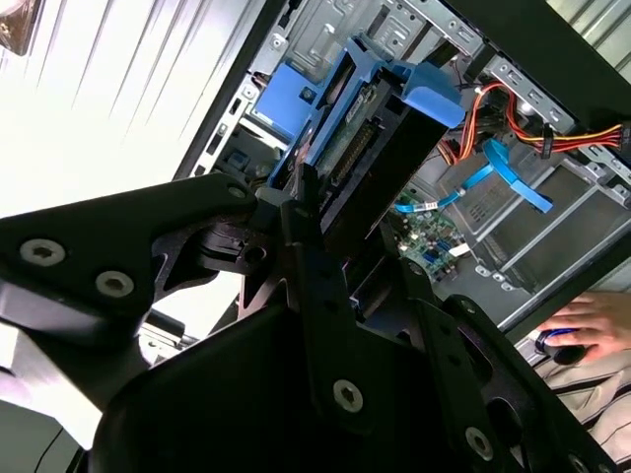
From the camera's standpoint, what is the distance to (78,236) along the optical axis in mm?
73

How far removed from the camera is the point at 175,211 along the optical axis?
0.297 feet

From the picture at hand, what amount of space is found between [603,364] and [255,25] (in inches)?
28.92

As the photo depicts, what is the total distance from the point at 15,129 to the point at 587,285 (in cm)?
63.7

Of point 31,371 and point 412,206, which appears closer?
point 31,371

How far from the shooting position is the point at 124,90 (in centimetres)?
43.6

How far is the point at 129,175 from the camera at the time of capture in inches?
19.29

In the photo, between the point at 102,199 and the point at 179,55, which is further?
the point at 179,55

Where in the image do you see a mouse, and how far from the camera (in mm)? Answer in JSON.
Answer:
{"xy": [556, 352], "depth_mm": 563}

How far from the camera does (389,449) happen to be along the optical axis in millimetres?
66

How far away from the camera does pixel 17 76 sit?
430mm

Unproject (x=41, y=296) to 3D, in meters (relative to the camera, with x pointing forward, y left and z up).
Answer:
(0.062, 0.044, -0.010)

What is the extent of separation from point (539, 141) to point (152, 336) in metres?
0.39

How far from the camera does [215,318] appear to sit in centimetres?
39.6

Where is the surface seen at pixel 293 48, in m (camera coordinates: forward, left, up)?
(0.261, 0.014, 0.125)

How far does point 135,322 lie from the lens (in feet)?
0.22

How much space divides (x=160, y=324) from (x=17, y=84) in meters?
0.32

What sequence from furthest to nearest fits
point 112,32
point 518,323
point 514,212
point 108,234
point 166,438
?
point 514,212, point 112,32, point 518,323, point 108,234, point 166,438
